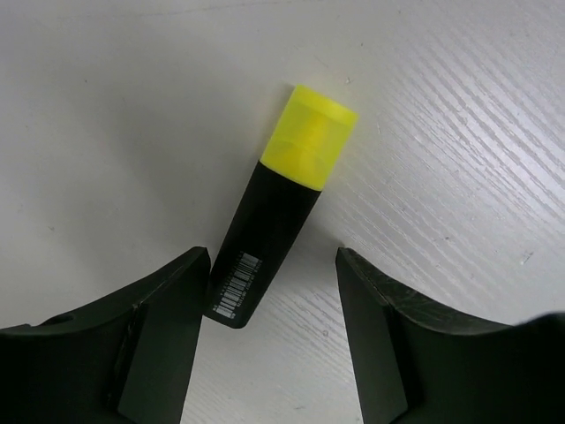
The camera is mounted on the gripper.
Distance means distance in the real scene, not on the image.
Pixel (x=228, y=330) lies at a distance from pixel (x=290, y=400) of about 4.9 centimetres.
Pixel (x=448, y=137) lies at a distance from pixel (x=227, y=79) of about 9.0 centimetres.
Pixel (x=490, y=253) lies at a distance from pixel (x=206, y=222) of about 12.2 centimetres.
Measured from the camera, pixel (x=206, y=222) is 15.4 centimetres away.
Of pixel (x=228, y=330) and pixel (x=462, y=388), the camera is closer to pixel (x=462, y=388).
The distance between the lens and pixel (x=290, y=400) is 17.2 centimetres.
